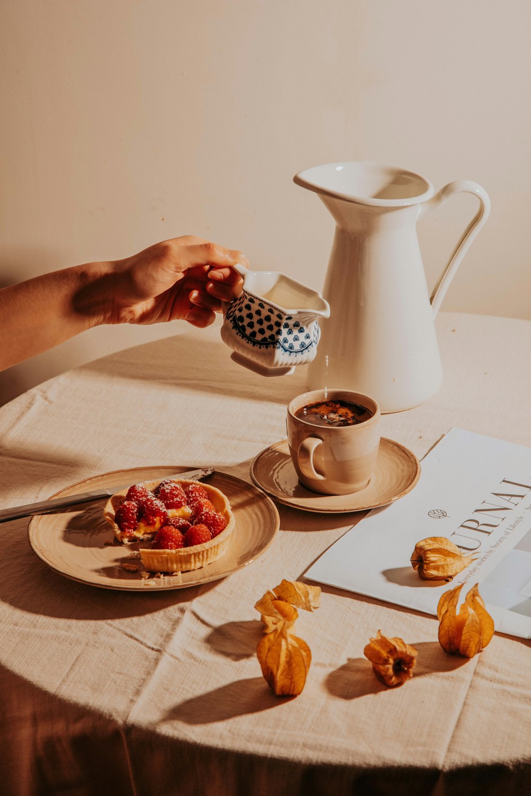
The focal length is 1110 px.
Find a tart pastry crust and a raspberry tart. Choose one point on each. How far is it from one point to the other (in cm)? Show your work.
Tart pastry crust: pixel (185, 553), depth ≈ 89.1 cm
Raspberry tart: pixel (172, 523), depth ≈ 92.6 cm
Difference across the image ≈ 2.4 cm
Depth difference = 92.6 - 89.1 = 3.5 cm
Total distance = sqrt(difference across the image^2 + depth difference^2) = sqrt(2.4^2 + 3.5^2) = 4.2 cm
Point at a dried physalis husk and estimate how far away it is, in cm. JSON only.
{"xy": [281, 639], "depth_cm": 80.2}
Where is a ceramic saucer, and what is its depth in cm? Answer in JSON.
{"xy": [373, 494], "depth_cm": 101.5}
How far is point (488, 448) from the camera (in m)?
1.110
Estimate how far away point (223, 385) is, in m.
1.286
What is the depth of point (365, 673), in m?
0.810
